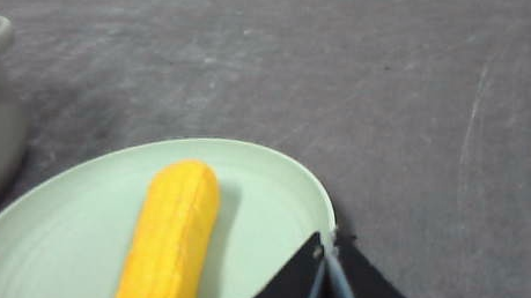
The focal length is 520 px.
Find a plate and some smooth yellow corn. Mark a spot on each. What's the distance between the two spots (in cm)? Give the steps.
Plate: pixel (34, 284), depth ≈ 29.0 cm
Smooth yellow corn: pixel (157, 289), depth ≈ 24.2 cm
Gap across the image ≈ 8.5 cm
Depth gap = 29.0 − 24.2 = 4.8 cm
Total distance = √(gap across the image² + depth gap²) = √(8.5² + 4.8²) = 9.8 cm
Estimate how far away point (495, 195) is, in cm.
34.3
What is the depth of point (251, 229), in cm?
32.1
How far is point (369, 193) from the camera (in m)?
0.35
